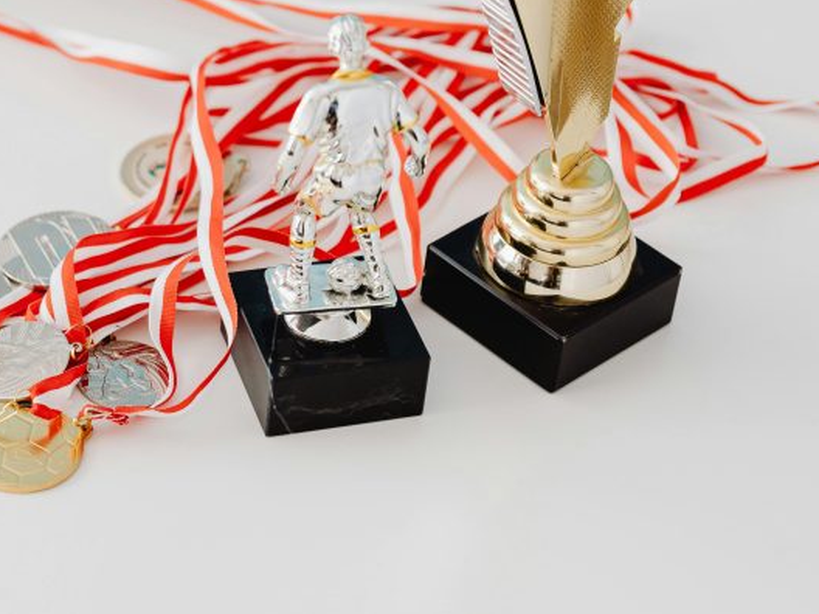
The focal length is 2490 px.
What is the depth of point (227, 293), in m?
0.988
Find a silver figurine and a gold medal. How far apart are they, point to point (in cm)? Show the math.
Silver figurine: pixel (345, 183), depth ~ 93.3 cm
Gold medal: pixel (24, 448), depth ~ 97.0 cm
Difference in the image plane ~ 16.0 cm
Depth difference = 97.0 - 93.3 = 3.7 cm
Total distance = sqrt(difference in the image plane**2 + depth difference**2) = sqrt(16.0**2 + 3.7**2) = 16.4 cm
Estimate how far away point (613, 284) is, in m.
0.993
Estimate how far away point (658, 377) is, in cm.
100.2
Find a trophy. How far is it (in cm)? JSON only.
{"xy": [565, 64], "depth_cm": 95.3}
